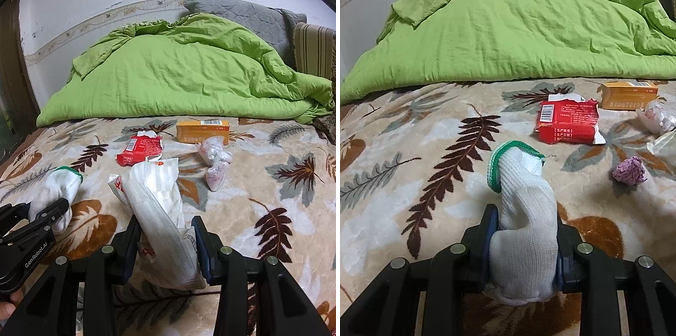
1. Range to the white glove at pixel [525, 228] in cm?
8.1
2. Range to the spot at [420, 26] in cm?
40.2
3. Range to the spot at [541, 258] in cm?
7.2
